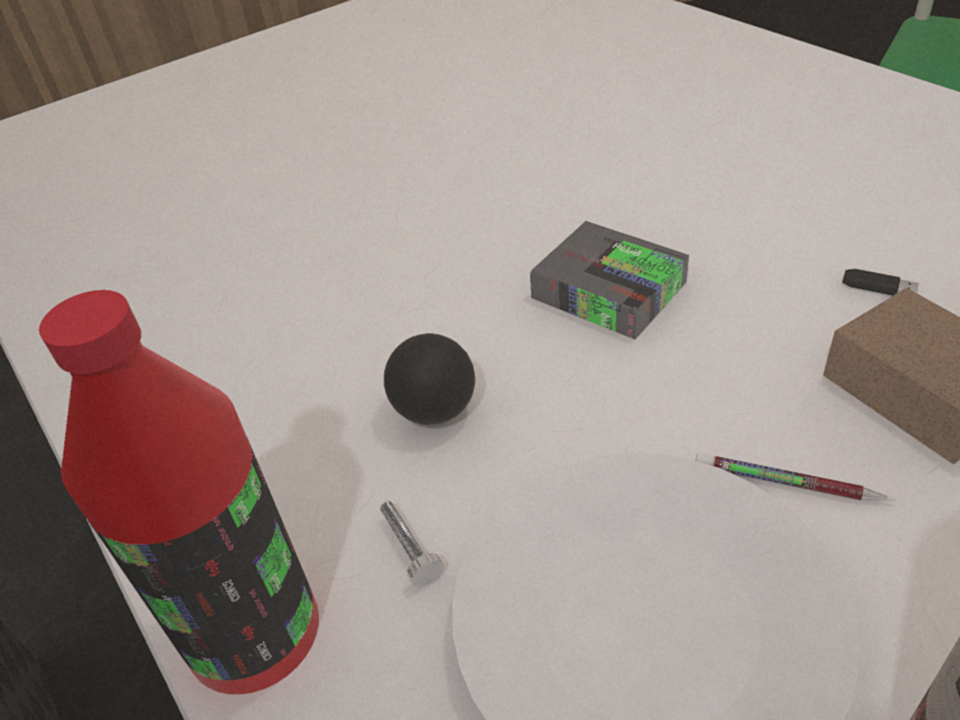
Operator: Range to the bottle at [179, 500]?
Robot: About 0.310m.
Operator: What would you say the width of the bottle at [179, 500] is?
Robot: About 0.066m.
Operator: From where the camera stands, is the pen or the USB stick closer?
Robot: The pen.
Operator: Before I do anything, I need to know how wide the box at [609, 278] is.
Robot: About 0.091m.
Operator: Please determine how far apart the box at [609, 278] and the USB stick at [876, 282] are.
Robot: About 0.183m.
